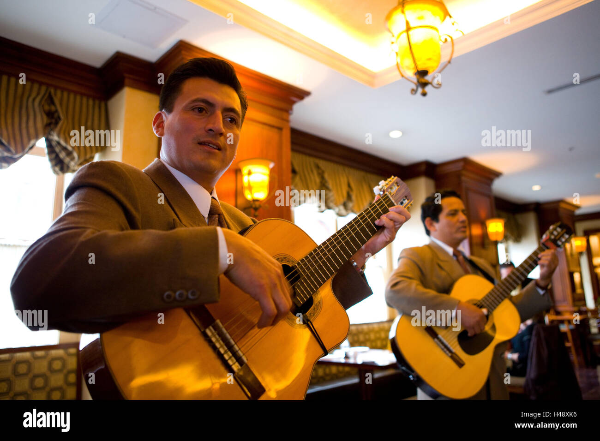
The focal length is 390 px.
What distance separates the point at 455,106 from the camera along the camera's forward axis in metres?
4.61

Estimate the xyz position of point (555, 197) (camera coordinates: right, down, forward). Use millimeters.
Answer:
(6091, -545, 9406)

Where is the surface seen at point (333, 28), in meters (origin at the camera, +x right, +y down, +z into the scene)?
(0.31, -1.77, 3.64)

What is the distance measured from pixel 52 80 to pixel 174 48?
1161 mm

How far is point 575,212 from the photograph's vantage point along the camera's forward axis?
1112 cm

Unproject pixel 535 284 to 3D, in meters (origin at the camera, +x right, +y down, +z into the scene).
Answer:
(1.63, 0.44, 2.73)

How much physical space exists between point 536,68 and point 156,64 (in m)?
3.60

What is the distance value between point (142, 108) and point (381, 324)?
14.7 feet

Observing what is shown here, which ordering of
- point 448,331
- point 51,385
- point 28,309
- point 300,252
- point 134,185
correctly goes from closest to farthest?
point 28,309 → point 134,185 → point 300,252 → point 448,331 → point 51,385

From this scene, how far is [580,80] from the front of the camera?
4082 millimetres

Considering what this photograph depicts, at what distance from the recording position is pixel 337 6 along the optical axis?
3.34 meters

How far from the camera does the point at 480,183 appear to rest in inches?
279

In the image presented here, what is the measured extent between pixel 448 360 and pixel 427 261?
2.17 ft

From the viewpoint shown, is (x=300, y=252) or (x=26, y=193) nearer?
(x=300, y=252)

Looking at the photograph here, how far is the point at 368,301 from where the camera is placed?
21.2ft

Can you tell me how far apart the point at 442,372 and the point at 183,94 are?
194 centimetres

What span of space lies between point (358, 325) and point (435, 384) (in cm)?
351

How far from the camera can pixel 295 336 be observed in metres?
0.98

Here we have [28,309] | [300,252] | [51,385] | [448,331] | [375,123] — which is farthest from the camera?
[375,123]

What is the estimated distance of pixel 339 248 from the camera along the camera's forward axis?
3.98 feet

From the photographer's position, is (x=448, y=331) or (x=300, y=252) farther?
(x=448, y=331)

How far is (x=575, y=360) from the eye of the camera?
7.61m

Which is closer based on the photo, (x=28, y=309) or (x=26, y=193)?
(x=28, y=309)
